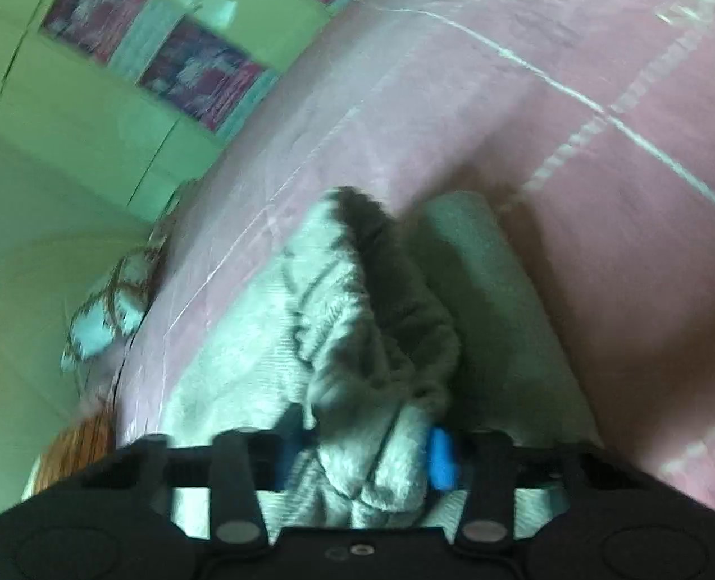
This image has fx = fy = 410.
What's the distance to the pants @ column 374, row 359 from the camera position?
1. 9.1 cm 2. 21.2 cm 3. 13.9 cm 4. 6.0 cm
3
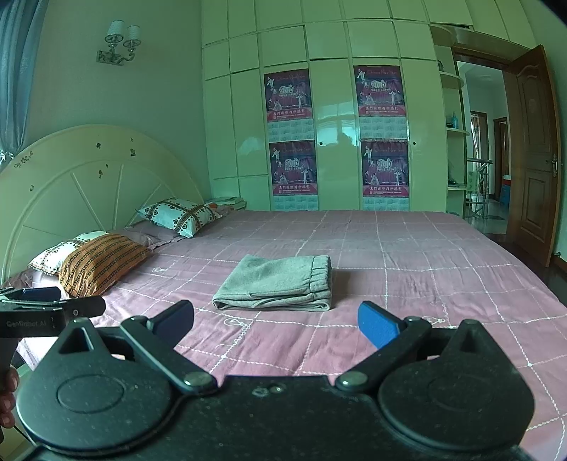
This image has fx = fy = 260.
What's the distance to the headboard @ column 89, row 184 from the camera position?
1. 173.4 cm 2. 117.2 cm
2
